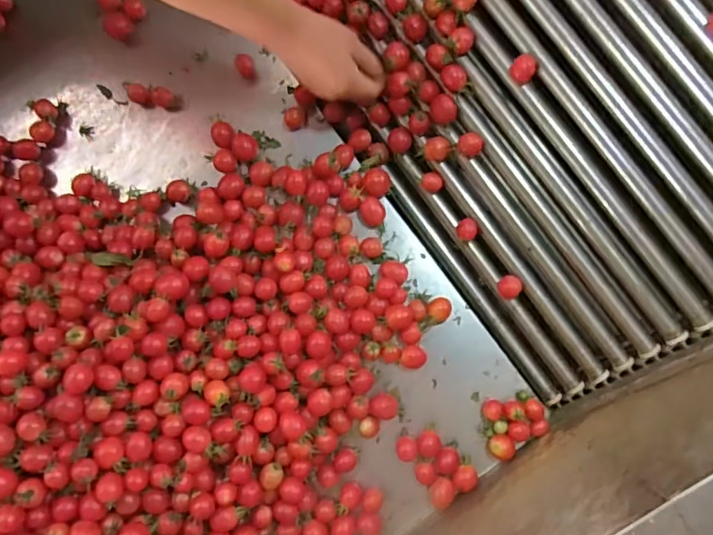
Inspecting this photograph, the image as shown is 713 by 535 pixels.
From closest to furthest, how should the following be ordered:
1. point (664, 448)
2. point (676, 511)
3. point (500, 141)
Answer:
point (676, 511) → point (664, 448) → point (500, 141)

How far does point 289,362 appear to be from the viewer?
607mm

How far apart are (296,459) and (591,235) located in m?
0.425

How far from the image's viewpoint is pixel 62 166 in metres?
0.704

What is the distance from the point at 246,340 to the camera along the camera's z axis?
1.968 feet

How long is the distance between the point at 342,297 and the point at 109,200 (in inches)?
12.54

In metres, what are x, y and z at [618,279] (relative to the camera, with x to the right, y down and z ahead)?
(0.297, 0.013, 0.602)

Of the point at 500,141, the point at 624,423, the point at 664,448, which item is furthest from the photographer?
the point at 500,141

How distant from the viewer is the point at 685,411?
46.3 centimetres

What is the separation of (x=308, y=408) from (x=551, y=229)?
0.350 m

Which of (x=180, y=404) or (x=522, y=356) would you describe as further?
(x=522, y=356)

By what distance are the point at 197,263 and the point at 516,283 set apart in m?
0.377

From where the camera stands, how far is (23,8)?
0.690 m

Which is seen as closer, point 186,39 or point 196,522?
point 196,522

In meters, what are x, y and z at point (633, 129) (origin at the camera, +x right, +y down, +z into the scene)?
(0.292, -0.146, 0.560)

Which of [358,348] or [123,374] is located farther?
[358,348]

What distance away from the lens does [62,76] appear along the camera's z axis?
703 mm

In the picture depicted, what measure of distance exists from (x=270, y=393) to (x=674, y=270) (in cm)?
46.2

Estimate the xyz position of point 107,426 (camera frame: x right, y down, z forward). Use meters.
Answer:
(-0.267, 0.170, 0.566)

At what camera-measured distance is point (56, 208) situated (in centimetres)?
66.0

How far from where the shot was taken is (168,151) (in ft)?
2.226

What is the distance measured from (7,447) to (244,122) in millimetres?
448

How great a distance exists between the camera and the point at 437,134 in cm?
64.0
